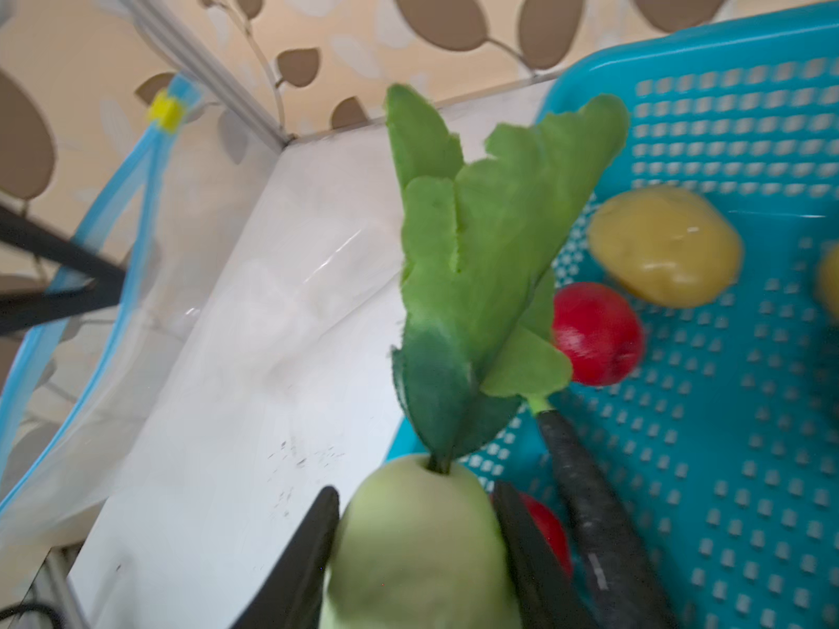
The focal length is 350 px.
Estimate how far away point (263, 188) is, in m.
0.716
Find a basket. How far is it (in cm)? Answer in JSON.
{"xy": [763, 101], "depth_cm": 19.7}
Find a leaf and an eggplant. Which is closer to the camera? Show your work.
Leaf: at (560, 20), depth ~ 37.0 cm
Eggplant: at (627, 593), depth ~ 17.2 cm
Comparison: 17.2 < 37.0
Answer: eggplant
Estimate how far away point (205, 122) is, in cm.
62.7
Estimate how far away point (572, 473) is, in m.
0.208
